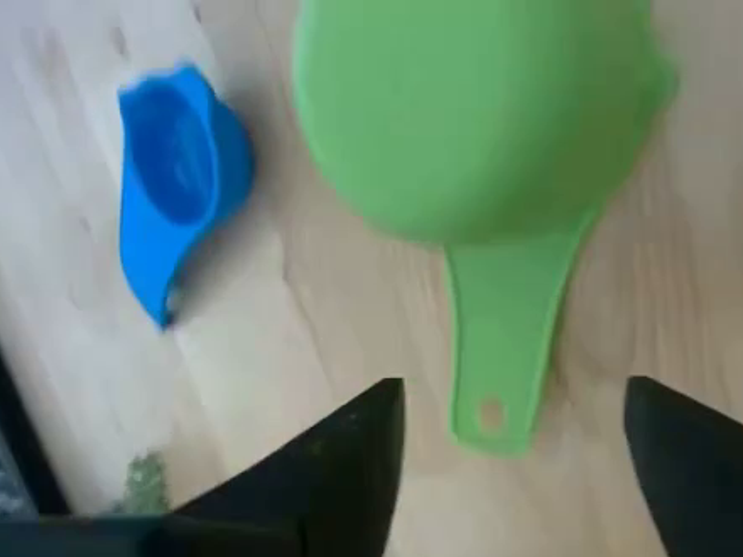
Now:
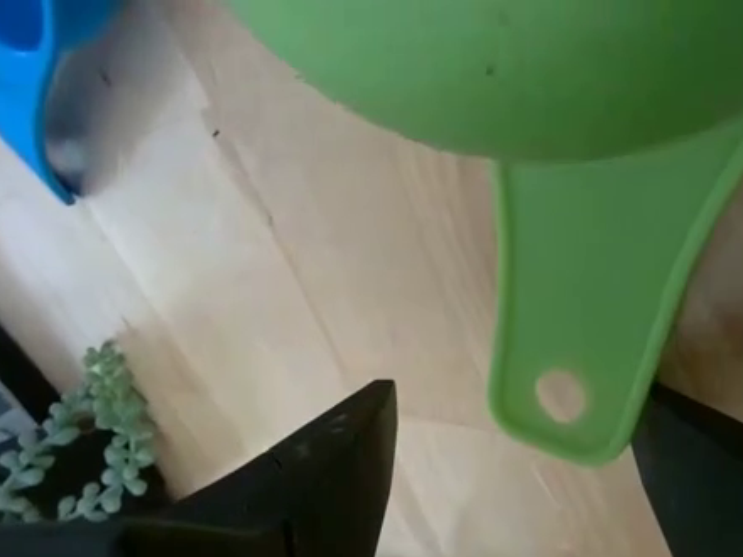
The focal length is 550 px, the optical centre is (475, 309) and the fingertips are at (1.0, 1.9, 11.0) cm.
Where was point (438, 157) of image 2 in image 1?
[420, 275]
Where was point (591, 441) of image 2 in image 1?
[511, 440]
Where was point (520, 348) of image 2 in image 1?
[466, 390]
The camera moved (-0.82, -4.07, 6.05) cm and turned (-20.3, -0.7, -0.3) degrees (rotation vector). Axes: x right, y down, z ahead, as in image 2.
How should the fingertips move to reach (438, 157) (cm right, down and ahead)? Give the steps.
In image 1: (420, 275)
Lens distortion: small
Corrected for the turn = (420, 275) rotated by (20.3, 0.7, 0.3) degrees = (423, 66)
Disparity in y = 66 - 157 = -91 px
Pixels from centre = 66 - 309 = -243 px
Depth = (focal length * move down - pixels from centre * move ahead) / disparity = (550 * (-4.07) - (-243) * 6.05) / (-91) = (-2238.5 - (-1470.15)) / (-91) = -768.35 / (-91) = 8.4 cm
Right of the camera = (x - centre x) * depth / focal length = (438 - 475) * 8.4 / 550 = -0.6 cm
Down from the camera = (y - centre y) * depth / focal length = (157 - 309) * 8.4 / 550 = -2.3 cm
Offset = (right, down, depth) - fingertips = (-0.6, -2.3, 8.4) - (1.0, 1.9, 11.0) = (-1.6, -4.2, -2.6) cm
Between the fingers? no
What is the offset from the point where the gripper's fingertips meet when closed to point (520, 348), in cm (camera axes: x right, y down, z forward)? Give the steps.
In image 1: (466, 390)
Lens distortion: small
Corrected for the turn = (466, 390) rotated by (20.3, 0.7, 0.3) degrees = (473, 193)
Disparity in y = 193 - 348 = -155 px
Pixels from centre = 193 - 309 = -116 px
Depth = (focal length * move down - pixels from centre * move ahead) / disparity = (550 * (-4.07) - (-116) * 6.05) / (-155) = (-2238.5 - (-701.8)) / (-155) = -1536.7 / (-155) = 9.9 cm
Right of the camera = (x - centre x) * depth / focal length = (520 - 475) * 9.9 / 550 = 0.8 cm
Down from the camera = (y - centre y) * depth / focal length = (348 - 309) * 9.9 / 550 = 0.7 cm
Offset = (right, down, depth) - fingertips = (0.8, 0.7, 9.9) - (1.0, 1.9, 11.0) = (-0.2, -1.2, -1.1) cm
Between the fingers? maybe
